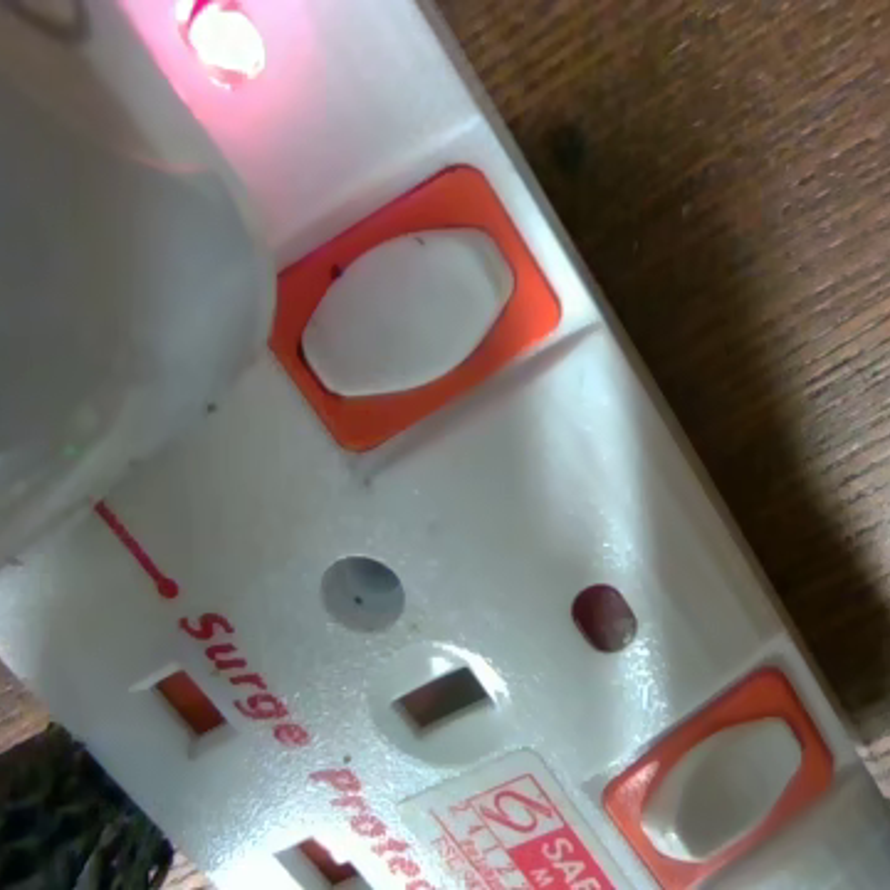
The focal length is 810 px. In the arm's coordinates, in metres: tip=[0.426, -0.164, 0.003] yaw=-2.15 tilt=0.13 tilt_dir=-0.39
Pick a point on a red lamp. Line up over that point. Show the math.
Red lamp: pixel (218, 38)
Going straight down, the gripper lands at: (554, 736)
Gap right in the picture ≈ -0.024 m
Gap up in the picture ≈ 0.073 m
Picture right, in the arm's axes = (cos(yaw), sin(yaw)) = (cos(-2.15), sin(-2.15)) = (-0.547, -0.837)
Picture up, in the arm's axes = (-sin(yaw), cos(yaw)) = (0.837, -0.547)
Move = gap right × picture right + gap up × picture up = -0.024 × (-0.547, -0.837) + 0.073 × (0.837, -0.547) = (0.074, -0.020) m
Goal = tip + move = (0.426, -0.164) + (0.074, -0.020) = (0.500, -0.184) m
Distance to move = √(0.074² + (-0.020)²) = 0.077 m
Lined up already (within 0.02 m)? 0.077 ≥ 0.02, so no
